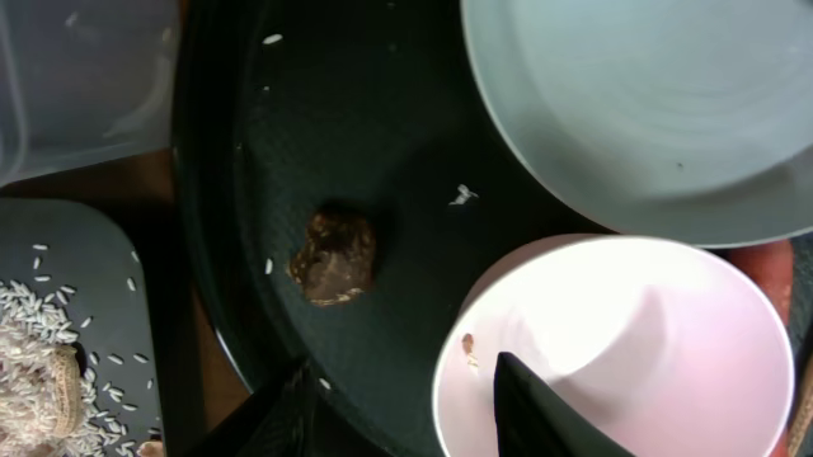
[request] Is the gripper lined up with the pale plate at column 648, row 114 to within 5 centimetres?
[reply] No.
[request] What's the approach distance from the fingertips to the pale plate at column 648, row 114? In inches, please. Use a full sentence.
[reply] Measured along the approach axis, the fingertips are short of the pale plate at column 648, row 114 by 3.7 inches.
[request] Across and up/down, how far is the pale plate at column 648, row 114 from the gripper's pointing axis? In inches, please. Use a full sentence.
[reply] The alignment correction needed for the pale plate at column 648, row 114 in the gripper's frame is 3.8 inches to the right and 1.6 inches up.
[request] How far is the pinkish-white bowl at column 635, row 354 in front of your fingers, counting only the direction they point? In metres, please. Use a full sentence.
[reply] For the fingertips to be even with the pinkish-white bowl at column 635, row 354, the arm must advance 0.064 metres.
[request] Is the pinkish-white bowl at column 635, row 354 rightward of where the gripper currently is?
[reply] Yes.
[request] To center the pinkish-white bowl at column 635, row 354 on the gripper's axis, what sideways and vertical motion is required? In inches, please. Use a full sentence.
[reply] The alignment correction needed for the pinkish-white bowl at column 635, row 354 in gripper coordinates is 3.9 inches to the right and 2.1 inches down.
